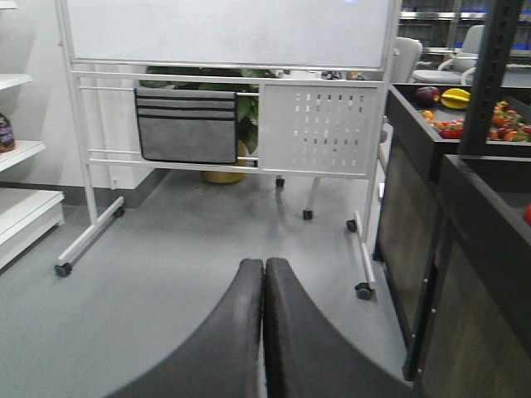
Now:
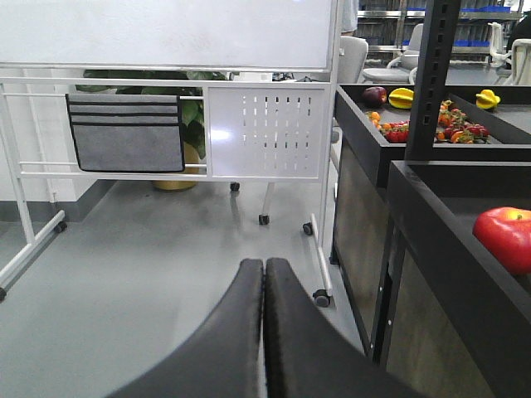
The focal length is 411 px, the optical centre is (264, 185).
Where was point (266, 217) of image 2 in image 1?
[310, 212]
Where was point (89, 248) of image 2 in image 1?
[145, 232]
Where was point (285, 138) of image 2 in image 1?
[335, 134]
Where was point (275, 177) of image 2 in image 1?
[323, 172]
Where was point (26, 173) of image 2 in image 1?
[94, 160]
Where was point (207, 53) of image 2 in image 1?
[264, 52]
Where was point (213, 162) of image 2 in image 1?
[264, 155]
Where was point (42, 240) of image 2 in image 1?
[104, 222]
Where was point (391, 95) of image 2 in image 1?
[443, 95]
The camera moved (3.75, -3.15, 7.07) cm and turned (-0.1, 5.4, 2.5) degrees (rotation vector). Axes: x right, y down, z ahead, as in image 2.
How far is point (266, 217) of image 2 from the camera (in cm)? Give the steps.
In image 1: (310, 212)
Lens distortion: small
Without the rotation = (310, 212) rotated by (0.1, -5.4, -2.5) degrees = (272, 210)
Shift in y = 210 − 217 = -7 px, too small to triangulate
Estimated depth ≈ 208.0 cm
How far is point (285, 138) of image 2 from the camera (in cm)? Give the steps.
In image 1: (335, 134)
Lens distortion: small
Without the rotation = (335, 134) rotated by (0.1, -5.4, -2.5) degrees = (293, 132)
Shift in x = 293 − 285 = 8 px, too small to triangulate
Estimated depth ≈ 154.1 cm
